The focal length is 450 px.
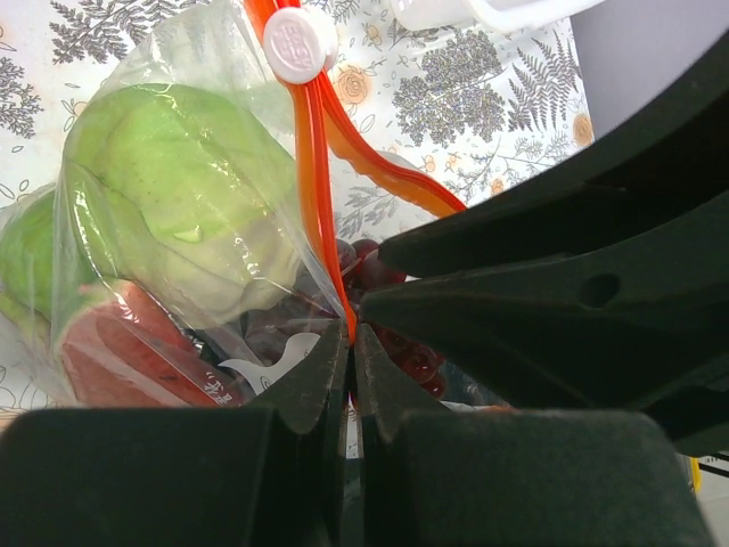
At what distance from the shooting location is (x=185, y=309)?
0.515ft

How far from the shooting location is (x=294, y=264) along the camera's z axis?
0.154 metres

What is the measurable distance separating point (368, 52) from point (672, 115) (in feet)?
0.995

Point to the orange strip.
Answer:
[313, 194]

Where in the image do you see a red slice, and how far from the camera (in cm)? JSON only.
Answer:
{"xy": [124, 353], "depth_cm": 16.1}

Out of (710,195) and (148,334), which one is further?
(148,334)

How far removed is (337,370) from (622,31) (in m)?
0.603

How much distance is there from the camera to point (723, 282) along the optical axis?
7.4 cm

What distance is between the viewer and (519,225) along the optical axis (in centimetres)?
13.2

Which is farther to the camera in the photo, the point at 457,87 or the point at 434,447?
the point at 457,87

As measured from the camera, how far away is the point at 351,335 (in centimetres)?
13.1

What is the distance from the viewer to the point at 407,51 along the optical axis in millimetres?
383

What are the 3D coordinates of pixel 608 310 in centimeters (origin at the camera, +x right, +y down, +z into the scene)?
(5.3, 0.7, 9.3)

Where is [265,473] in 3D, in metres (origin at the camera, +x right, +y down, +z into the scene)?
(-0.006, 0.014, 0.032)

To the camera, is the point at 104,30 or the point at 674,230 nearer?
the point at 674,230

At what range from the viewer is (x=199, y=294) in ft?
0.503

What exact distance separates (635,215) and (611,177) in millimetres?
14

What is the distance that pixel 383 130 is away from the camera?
14.65 inches

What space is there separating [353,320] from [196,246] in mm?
57
